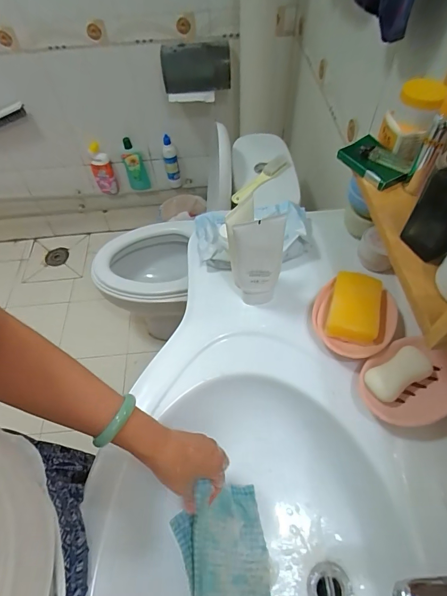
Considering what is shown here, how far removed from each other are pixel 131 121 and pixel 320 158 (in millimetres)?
738

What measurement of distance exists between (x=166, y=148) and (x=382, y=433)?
1352 mm

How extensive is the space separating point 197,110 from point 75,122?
0.483 meters

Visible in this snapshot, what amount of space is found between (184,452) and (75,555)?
0.143 m

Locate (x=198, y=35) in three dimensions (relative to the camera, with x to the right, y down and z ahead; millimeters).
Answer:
(-81, -863, 1180)

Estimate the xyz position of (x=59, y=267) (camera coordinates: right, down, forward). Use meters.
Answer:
(-0.815, -0.150, 1.781)

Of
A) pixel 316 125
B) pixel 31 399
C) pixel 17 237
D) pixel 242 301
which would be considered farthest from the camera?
pixel 17 237

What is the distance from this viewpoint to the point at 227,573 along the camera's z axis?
0.484 meters

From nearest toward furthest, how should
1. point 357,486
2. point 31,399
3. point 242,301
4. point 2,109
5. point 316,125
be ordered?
1. point 31,399
2. point 357,486
3. point 242,301
4. point 316,125
5. point 2,109

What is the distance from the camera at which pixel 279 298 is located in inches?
23.96

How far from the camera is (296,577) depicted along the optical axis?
19.85 inches

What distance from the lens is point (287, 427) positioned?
542 millimetres

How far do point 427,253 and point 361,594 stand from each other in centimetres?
46.4

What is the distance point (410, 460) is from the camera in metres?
0.474

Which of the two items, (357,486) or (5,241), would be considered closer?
(357,486)

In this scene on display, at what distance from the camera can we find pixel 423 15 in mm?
520

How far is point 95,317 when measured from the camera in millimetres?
1616

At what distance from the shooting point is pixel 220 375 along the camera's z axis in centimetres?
54.8

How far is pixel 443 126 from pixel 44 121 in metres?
1.427

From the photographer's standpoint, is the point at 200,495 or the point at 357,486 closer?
the point at 200,495

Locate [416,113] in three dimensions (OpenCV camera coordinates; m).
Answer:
(0.248, -0.237, 0.458)

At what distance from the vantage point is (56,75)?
123.9 cm

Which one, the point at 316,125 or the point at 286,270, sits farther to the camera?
the point at 316,125
